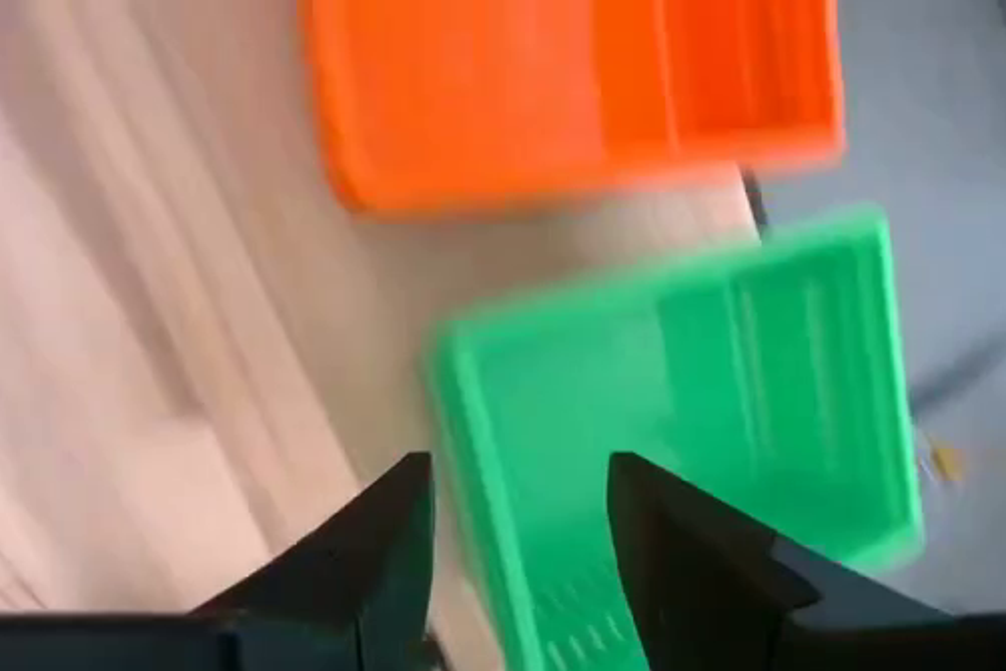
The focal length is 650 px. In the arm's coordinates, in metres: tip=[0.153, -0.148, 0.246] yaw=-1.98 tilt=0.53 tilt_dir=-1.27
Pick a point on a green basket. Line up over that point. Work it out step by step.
Green basket: at (710, 361)
Spot straight below the gripper: (292, 388)
Error right in the image ≈ 0.265 m
Error up in the image ≈ 0.014 m
Image right, in the arm's axes = (cos(yaw), sin(yaw)) = (cos(-1.98), sin(-1.98)) = (-0.398, -0.917)
Image up, in the arm's axes = (-sin(yaw), cos(yaw)) = (0.917, -0.398)
Move = error right * image right + error up * image up = 0.265 * (-0.398, -0.917) + 0.014 * (0.917, -0.398) = (-0.093, -0.249) m
Goal = tip + move = (0.153, -0.148) + (-0.093, -0.249) = (0.060, -0.397) m
Distance to move = sqrt((-0.093)^2 + (-0.249)^2) = 0.266 m
Lined up before moving (within 0.02 m)? 0.266 >= 0.02, so no
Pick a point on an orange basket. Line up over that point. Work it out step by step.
Orange basket: at (501, 101)
Spot straight below the gripper: (292, 388)
Error right in the image ≈ 0.117 m
Error up in the image ≈ 0.166 m
Image right, in the arm's axes = (cos(yaw), sin(yaw)) = (cos(-1.98), sin(-1.98)) = (-0.398, -0.917)
Image up, in the arm's axes = (-sin(yaw), cos(yaw)) = (0.917, -0.398)
Move = error right * image right + error up * image up = 0.117 * (-0.398, -0.917) + 0.166 * (0.917, -0.398) = (0.106, -0.173) m
Goal = tip + move = (0.153, -0.148) + (0.106, -0.173) = (0.259, -0.321) m
Distance to move = sqrt(0.106^2 + (-0.173)^2) = 0.203 m
Lined up before moving (within 0.02 m)? 0.203 >= 0.02, so no
